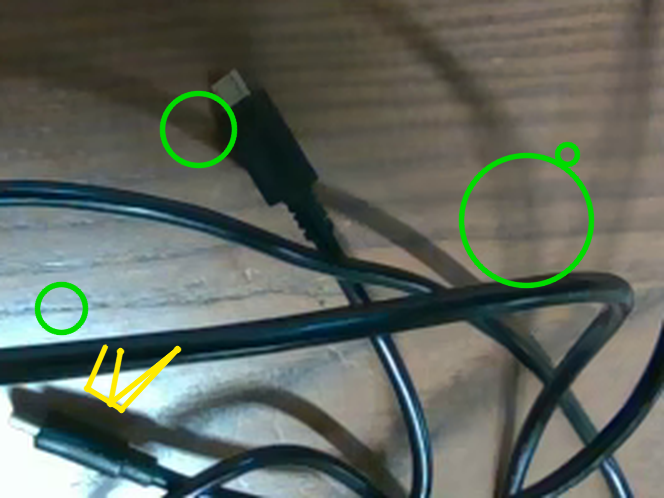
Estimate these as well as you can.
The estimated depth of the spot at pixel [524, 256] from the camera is 19.3cm.
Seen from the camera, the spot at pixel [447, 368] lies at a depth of 19.2cm.
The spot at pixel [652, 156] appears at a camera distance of 20.0cm.
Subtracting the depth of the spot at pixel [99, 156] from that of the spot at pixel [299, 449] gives 2.4cm.
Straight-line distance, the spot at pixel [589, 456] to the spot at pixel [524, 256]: 4.7cm.
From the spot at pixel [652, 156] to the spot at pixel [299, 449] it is 10.3cm.
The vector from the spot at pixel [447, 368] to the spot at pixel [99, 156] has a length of 9.2cm.
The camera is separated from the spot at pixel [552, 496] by 19.0cm.
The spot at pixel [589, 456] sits 19.1cm from the camera.
